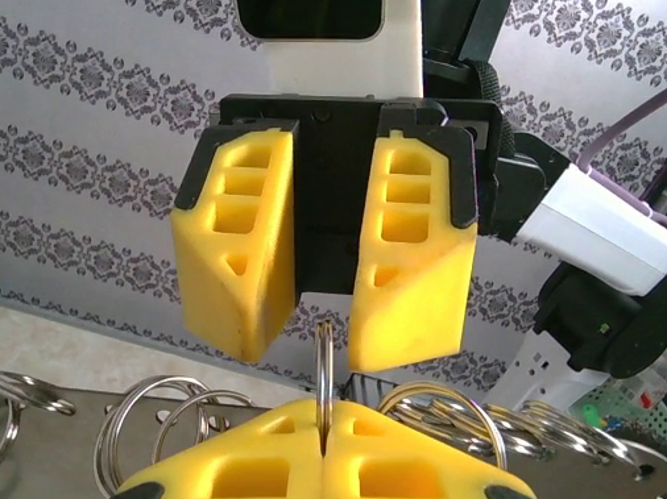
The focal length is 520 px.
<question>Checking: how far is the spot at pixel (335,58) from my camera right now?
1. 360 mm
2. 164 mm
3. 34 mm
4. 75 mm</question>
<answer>2.</answer>
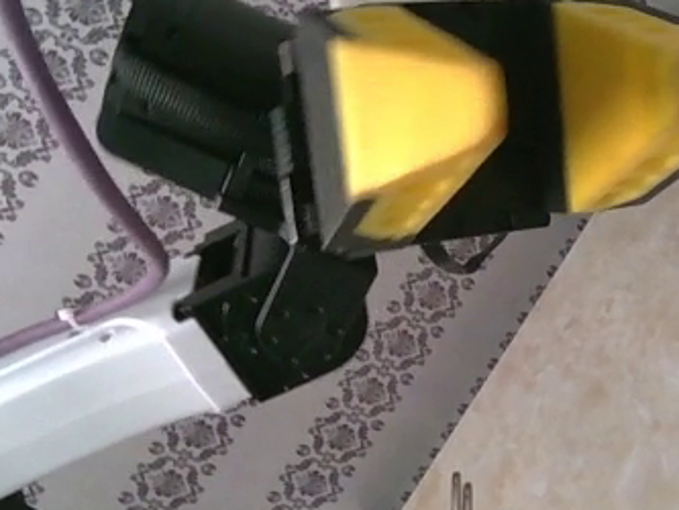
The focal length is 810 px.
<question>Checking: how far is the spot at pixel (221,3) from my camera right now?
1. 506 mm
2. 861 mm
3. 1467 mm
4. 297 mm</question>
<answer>4.</answer>
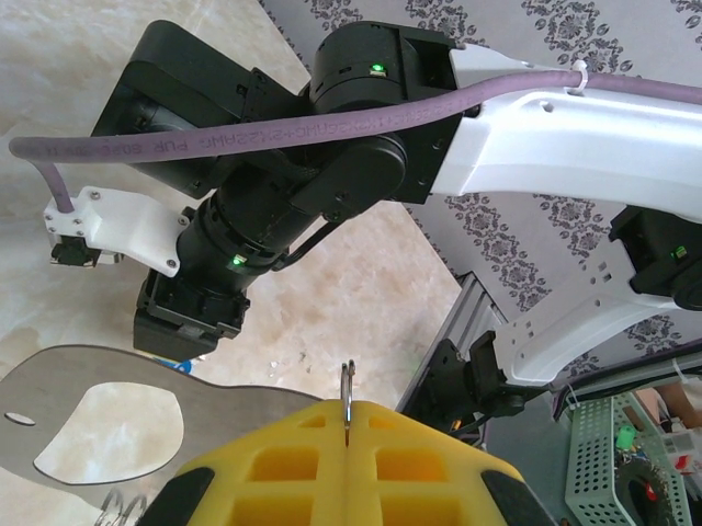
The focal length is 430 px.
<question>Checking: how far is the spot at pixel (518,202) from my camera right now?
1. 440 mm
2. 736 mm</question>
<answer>2.</answer>
